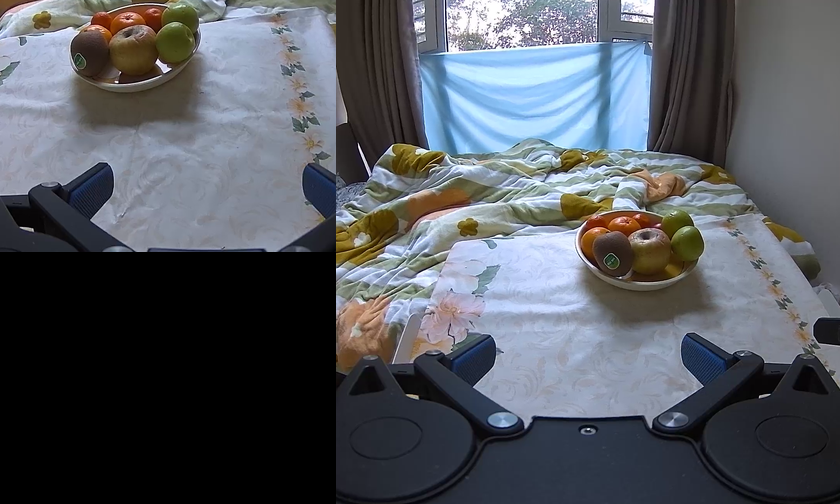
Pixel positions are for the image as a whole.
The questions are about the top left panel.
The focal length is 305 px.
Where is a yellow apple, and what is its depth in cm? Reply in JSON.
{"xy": [133, 48], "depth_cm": 37.7}
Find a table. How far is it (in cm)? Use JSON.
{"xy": [222, 129], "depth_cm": 36.3}
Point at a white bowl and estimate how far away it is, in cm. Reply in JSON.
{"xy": [136, 87], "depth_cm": 37.2}
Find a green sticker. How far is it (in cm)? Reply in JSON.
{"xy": [80, 61], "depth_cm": 36.7}
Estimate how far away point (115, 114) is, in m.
0.38
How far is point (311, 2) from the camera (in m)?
0.87
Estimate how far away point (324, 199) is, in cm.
11.0
